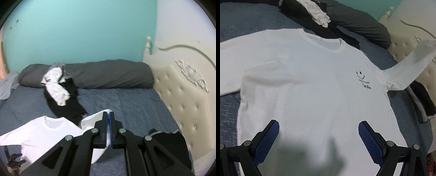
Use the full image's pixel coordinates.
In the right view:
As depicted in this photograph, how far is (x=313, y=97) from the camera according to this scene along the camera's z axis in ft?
0.692

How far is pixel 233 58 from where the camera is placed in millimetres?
148

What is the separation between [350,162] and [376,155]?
141 millimetres

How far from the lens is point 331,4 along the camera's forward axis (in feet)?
2.095

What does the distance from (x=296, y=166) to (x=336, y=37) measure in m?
0.513

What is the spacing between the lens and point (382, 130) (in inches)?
10.70

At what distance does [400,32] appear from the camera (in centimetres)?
81.5

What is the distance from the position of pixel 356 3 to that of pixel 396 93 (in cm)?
98.7

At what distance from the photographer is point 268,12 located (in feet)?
1.165

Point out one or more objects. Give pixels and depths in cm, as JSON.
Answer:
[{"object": "white long-sleeved shirt", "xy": [304, 83], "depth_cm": 21.8}, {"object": "long grey pillow", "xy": [352, 20], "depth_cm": 71.4}]

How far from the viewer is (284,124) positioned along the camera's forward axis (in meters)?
0.151

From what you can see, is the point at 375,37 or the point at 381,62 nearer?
the point at 381,62

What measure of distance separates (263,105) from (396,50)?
1190mm

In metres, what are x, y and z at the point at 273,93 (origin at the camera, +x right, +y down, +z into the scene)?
(-0.093, 0.010, 0.165)

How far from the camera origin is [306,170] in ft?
0.413

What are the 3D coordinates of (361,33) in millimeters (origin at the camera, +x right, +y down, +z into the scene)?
(300, -471, 807)

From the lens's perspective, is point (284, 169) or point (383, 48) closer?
point (284, 169)

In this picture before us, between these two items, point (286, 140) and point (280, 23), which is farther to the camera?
point (280, 23)
